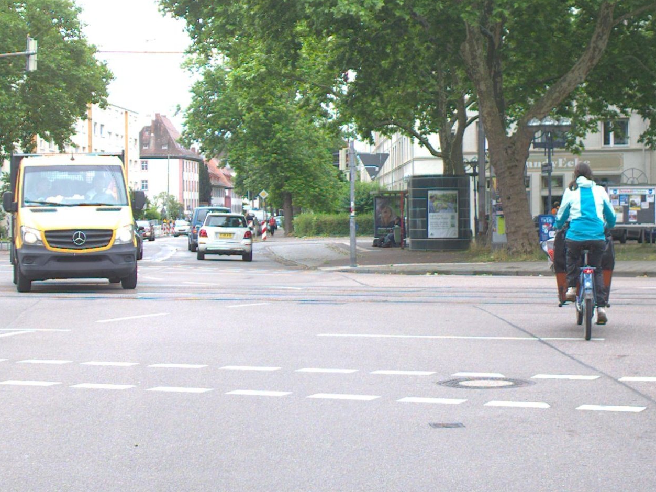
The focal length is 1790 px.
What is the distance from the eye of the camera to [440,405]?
13399 millimetres

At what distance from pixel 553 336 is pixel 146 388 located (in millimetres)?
6088

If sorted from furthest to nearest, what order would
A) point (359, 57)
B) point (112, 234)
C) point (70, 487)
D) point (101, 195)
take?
point (359, 57)
point (101, 195)
point (112, 234)
point (70, 487)

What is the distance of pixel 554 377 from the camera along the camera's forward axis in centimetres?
1524

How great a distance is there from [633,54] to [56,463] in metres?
48.4

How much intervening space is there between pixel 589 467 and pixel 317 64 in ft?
212

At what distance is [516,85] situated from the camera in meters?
59.9

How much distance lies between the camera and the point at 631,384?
14.7m

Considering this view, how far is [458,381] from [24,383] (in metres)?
3.60

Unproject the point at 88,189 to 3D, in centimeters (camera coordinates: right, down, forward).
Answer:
(-424, -99, 3163)

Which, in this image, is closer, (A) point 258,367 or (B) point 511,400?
(B) point 511,400

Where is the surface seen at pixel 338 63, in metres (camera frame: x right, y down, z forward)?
(0.40, -6.78, 67.07)

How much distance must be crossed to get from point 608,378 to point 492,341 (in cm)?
376

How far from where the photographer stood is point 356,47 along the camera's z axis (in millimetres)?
65259

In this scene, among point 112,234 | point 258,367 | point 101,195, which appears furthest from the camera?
point 101,195

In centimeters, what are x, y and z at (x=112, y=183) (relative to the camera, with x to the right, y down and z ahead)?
(-368, -106, 3057)

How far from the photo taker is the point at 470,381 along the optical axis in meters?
14.9

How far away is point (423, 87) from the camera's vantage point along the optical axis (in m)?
75.4

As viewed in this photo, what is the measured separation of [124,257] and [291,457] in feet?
60.5

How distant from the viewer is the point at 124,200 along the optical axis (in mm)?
29646

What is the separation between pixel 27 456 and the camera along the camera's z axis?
10.8 meters

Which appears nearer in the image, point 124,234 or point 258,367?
point 258,367

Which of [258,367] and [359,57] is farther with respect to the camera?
[359,57]
